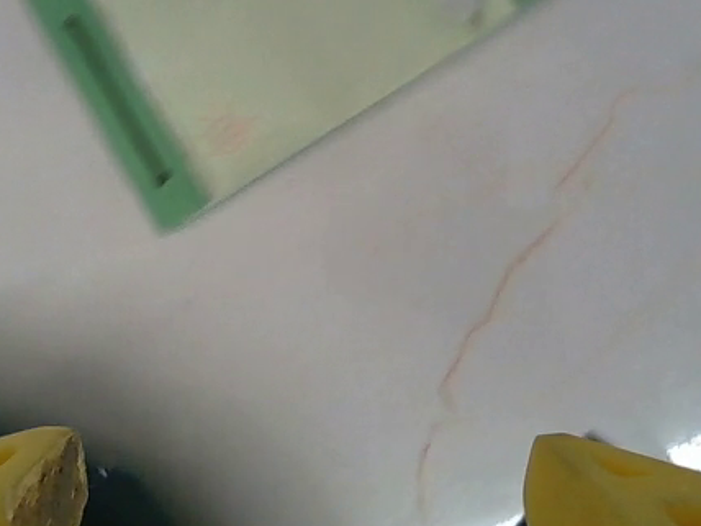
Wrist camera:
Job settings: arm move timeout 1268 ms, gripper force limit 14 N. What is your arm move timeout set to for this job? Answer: 1268 ms
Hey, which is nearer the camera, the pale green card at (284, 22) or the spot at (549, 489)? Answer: The spot at (549, 489).
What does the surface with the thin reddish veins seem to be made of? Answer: Polished marble or marble-look tile
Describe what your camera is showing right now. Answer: Two yellow gripper fingertips show at the bottom corners, above a glossy whitish surface with a reddish vein, and part of a flat pale green item with a green slotted edge lies at the top left.
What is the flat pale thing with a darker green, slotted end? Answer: It looks like a cutting board with a slotted handle, though only part of it is in view.
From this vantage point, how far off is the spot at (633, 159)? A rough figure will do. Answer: 195 millimeters.
